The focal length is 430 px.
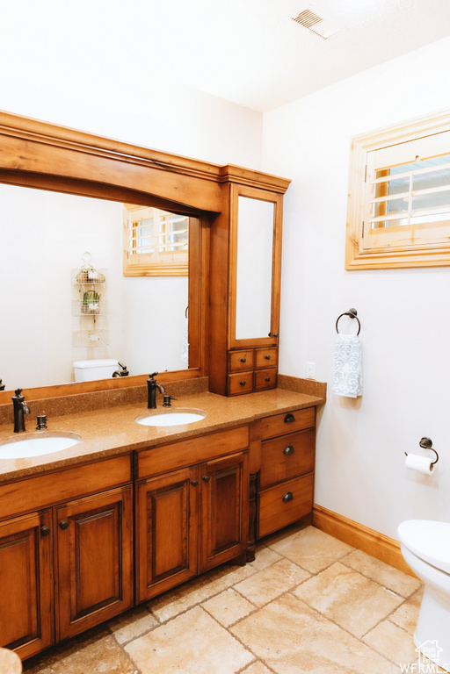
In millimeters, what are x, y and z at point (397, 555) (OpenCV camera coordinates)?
(897, 1138, 2248)

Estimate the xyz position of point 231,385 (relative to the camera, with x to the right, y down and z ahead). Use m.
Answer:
(0.04, 0.28, 2.53)

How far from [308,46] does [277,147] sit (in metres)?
0.73

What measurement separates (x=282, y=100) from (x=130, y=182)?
1233 millimetres

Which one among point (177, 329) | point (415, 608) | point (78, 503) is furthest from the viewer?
point (177, 329)

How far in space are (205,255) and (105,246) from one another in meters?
0.62

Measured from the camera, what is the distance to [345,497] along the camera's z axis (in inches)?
99.0

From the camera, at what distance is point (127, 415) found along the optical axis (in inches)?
82.8

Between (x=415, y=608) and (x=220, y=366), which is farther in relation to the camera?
(x=220, y=366)

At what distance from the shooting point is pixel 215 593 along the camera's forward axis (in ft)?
6.65

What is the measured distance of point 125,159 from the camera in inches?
81.2

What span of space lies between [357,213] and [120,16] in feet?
4.81

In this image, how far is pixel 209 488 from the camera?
2.04 meters

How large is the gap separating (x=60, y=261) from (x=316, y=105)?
1.74 metres

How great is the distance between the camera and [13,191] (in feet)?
6.22

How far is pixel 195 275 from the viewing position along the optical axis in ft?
8.41

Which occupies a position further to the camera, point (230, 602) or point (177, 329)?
point (177, 329)

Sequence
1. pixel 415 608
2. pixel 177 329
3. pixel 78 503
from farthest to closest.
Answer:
pixel 177 329, pixel 415 608, pixel 78 503

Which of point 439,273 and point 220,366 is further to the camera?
point 220,366

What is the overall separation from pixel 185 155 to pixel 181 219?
1.21 ft

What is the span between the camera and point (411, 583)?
2131 mm

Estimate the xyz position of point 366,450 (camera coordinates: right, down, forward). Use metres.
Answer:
(0.78, 0.63, 2.40)

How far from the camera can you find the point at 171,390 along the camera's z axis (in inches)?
97.0
